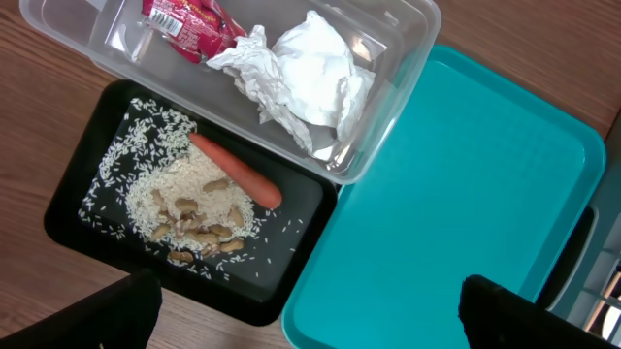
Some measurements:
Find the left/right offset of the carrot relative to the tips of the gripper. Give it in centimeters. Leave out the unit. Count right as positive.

-8.4

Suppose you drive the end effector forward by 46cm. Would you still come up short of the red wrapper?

no

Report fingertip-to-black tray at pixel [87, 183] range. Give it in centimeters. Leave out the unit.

36.3

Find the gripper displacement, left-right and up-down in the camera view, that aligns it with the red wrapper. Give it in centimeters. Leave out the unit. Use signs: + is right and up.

-13.4, +7.6

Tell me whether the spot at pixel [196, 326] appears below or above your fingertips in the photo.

below

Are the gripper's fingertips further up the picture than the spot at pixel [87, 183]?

no

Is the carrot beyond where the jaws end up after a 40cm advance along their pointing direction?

no

